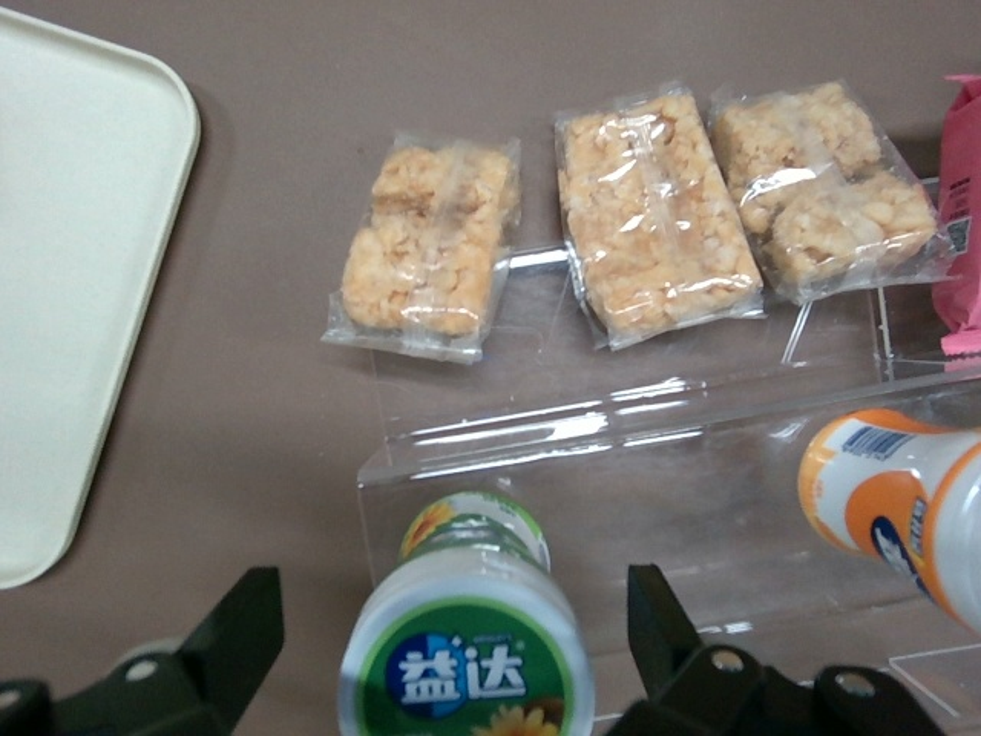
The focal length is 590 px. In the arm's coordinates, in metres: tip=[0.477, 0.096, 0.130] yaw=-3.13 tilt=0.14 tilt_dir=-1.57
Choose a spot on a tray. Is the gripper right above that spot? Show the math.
Tray: at (100, 126)
Spot straight below the gripper: (460, 571)
Gap right in the image ≈ -0.185 m
Gap up in the image ≈ 0.178 m
Image right, in the arm's axes = (cos(yaw), sin(yaw)) = (cos(-3.13), sin(-3.13)) = (-1.000, -0.012)
Image up, in the arm's axes = (-sin(yaw), cos(yaw)) = (0.012, -1.000)
Move = gap right × image right + gap up × image up = -0.185 × (-1.000, -0.012) + 0.178 × (0.012, -1.000) = (0.187, -0.176) m
Goal = tip + move = (0.477, 0.096) + (0.187, -0.176) = (0.664, -0.080) m
Distance to move = √(0.187² + (-0.176)²) = 0.257 m
Lined up (within 0.02 m)? 0.257 ≥ 0.02, so no
